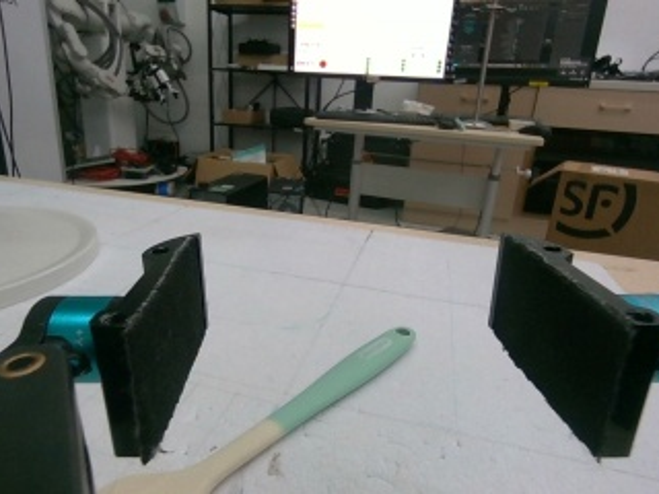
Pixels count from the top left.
Comparing point x=239, y=79 with point x=363, y=110, the nearer to the camera is point x=363, y=110.
Ranking point x=635, y=83 and point x=209, y=225 by depth, the farther comes out as point x=635, y=83.
In the real scene, point x=363, y=110 and point x=456, y=192 are separated by 0.5 meters, point to point.
